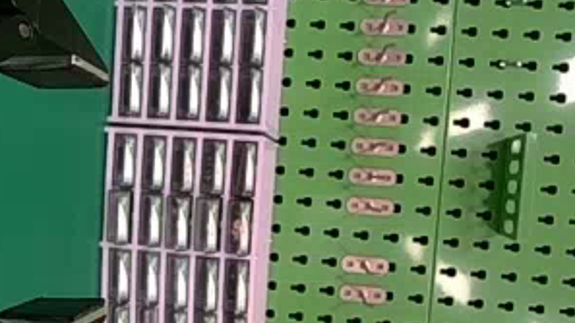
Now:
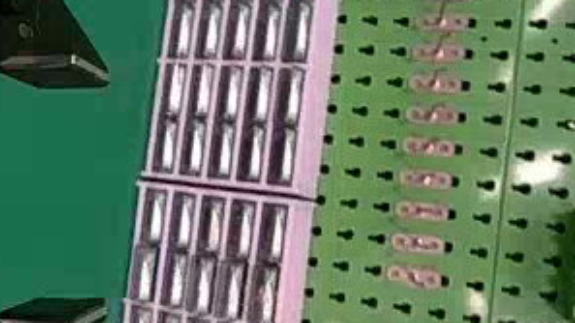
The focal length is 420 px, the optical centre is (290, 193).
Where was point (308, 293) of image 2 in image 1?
[275, 228]
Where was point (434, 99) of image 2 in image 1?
[384, 42]
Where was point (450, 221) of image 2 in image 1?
[400, 154]
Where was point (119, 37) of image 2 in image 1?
out of view
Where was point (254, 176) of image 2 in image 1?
[223, 116]
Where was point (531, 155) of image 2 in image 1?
[469, 92]
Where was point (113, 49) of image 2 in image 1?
out of view
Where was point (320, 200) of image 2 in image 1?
[282, 140]
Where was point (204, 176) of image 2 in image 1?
[173, 119]
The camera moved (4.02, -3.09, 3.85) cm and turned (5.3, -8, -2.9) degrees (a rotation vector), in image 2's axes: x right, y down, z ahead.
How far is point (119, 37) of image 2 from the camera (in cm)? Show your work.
Same point in image 1: out of view, so can't triangulate
Estimated depth ≈ 50.8 cm
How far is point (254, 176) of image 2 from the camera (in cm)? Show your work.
Same point in image 1: (223, 116)
Lens distortion: small
With the camera's turn undone = (223, 116) rotated by (-5.3, 8, 2.9) degrees = (286, 155)
Disparity in x = 286 - 254 = 32 px
Pixels from centre = 286 - 290 = -4 px
Depth = (focal length · move right - pixels from centre · move ahead) / disparity = (420 · 4.02 - (-4) · 3.85) / 32 = (1688.4 - (-15.4)) / 32 = 1703.8 / 32 = 53.2 cm
